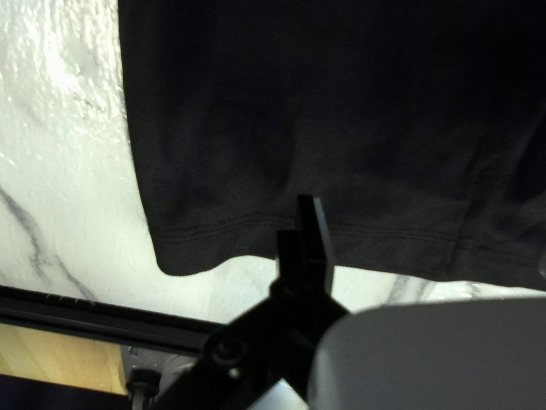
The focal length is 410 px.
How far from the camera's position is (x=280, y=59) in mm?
130

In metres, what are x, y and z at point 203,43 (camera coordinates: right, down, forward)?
(-0.022, -0.050, 0.128)

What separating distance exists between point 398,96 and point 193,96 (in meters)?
0.067

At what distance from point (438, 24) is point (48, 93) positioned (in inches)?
5.24

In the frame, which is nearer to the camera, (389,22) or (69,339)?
(389,22)

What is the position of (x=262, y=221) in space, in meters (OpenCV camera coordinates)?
(-0.004, 0.007, 0.177)

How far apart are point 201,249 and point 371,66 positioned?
0.352 ft

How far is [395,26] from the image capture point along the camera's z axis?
12.2 centimetres

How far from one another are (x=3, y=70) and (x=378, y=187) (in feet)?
0.467

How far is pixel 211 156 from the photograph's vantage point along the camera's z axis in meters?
0.157

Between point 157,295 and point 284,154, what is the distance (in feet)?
0.418

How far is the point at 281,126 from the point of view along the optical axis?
0.481 ft

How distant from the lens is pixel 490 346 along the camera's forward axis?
0.074 m

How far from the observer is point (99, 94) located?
5.91 inches

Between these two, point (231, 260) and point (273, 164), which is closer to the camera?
point (273, 164)

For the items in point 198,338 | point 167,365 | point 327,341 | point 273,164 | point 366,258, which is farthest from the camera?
point 167,365

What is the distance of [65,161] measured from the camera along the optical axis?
0.567 ft

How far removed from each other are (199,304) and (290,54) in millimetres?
158

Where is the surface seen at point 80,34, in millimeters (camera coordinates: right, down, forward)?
(-63, -56, 135)

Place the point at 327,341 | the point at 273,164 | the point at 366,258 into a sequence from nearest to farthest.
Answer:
the point at 327,341, the point at 273,164, the point at 366,258

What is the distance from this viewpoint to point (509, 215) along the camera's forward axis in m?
0.164

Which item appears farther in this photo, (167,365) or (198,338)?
(167,365)

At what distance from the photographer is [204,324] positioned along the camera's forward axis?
0.250 m
